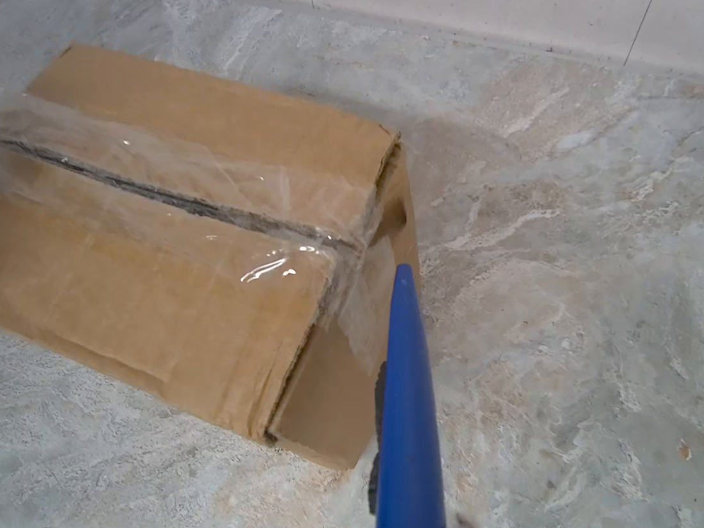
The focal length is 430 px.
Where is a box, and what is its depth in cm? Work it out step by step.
Location: (166, 217)
Edge pixels: (116, 377), (235, 82)
Apparent size = √((235 − 116)² + (377 − 82)²) = 318 px
True size ≈ 12.7 cm
Depth = focal length × true size / apparent size = 430 × 12.7 / 318 = 17.2 cm
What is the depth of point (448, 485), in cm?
27.6
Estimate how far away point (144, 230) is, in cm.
16.6
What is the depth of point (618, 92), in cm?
38.2
